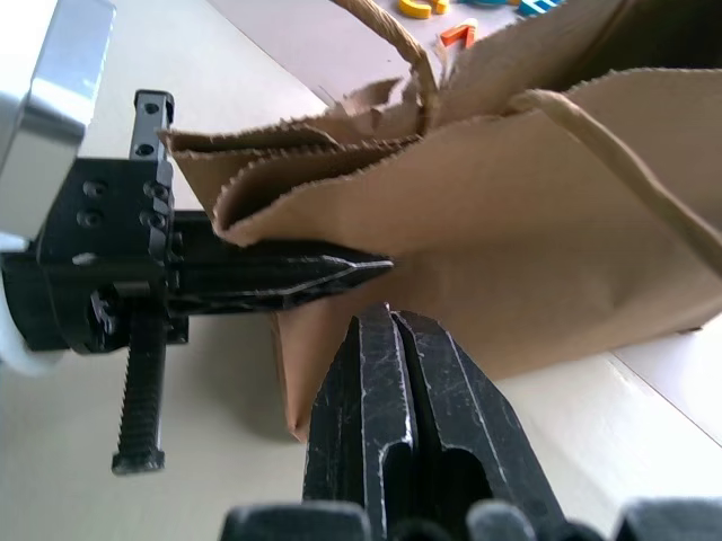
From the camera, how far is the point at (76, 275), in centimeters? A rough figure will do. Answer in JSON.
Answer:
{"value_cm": 11}
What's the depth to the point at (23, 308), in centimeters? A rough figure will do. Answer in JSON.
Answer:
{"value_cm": 11}
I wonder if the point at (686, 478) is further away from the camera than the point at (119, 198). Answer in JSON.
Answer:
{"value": true}
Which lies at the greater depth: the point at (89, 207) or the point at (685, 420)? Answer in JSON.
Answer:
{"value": "point at (685, 420)"}
